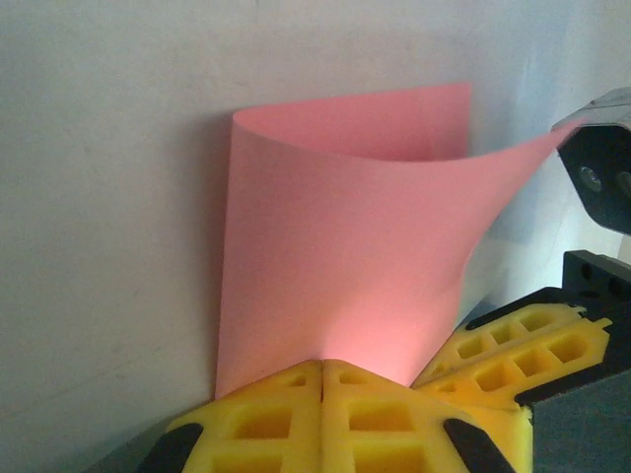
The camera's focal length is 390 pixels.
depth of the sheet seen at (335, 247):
0.085 m
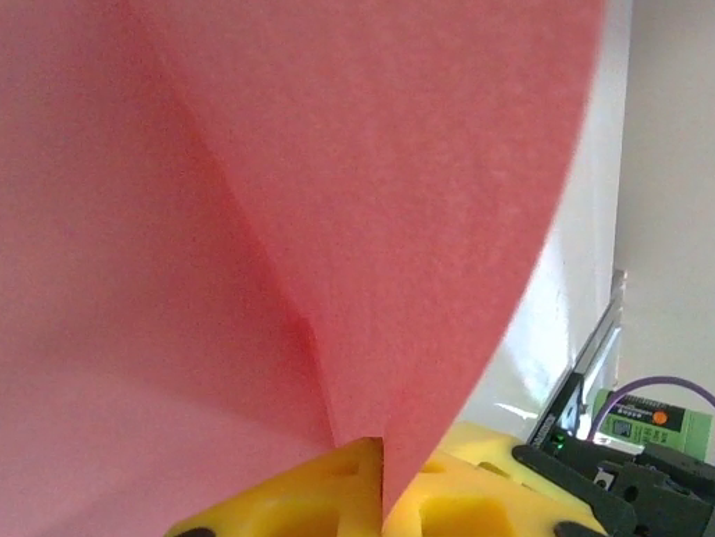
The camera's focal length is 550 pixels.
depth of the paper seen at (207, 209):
0.132 m
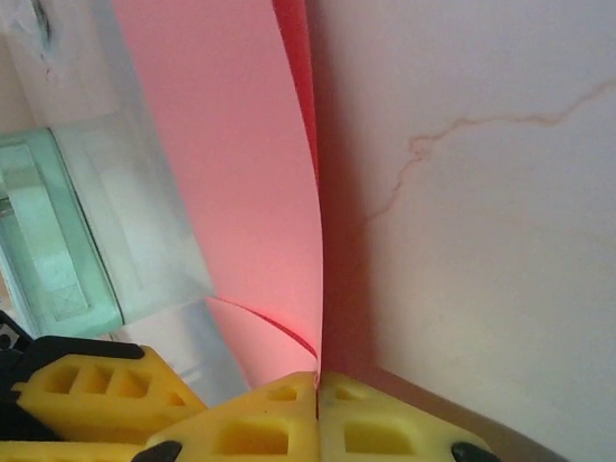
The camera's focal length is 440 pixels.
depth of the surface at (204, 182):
0.148 m
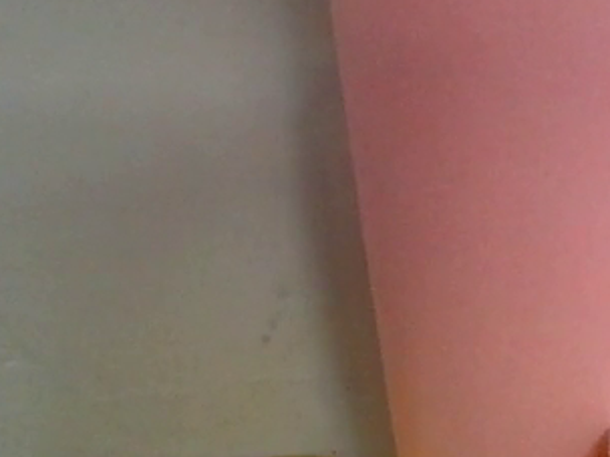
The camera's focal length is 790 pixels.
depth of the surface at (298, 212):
0.079 m
